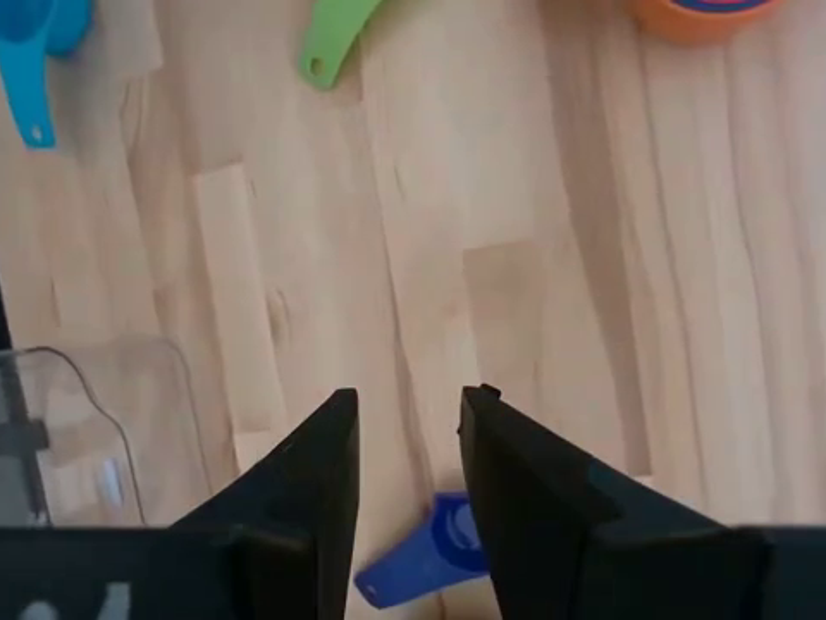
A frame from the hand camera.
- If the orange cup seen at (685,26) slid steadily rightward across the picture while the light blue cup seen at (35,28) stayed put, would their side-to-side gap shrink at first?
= no
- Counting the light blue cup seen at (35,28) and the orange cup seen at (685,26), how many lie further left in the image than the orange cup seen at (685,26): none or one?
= one
